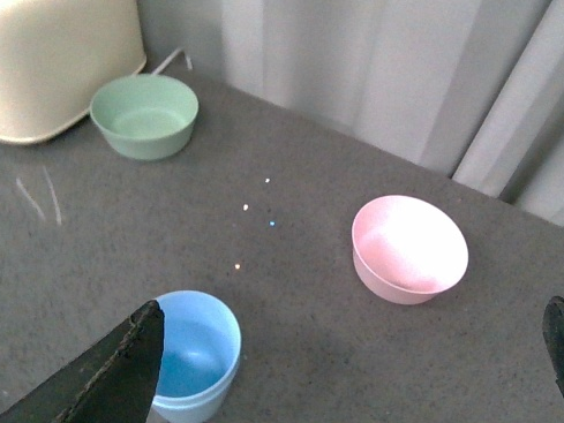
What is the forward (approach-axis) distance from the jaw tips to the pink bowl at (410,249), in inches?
Approx. 13.2 in.
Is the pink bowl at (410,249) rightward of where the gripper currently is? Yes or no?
yes
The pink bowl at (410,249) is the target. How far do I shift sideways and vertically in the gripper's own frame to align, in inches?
3.7 in right; 8.7 in down.
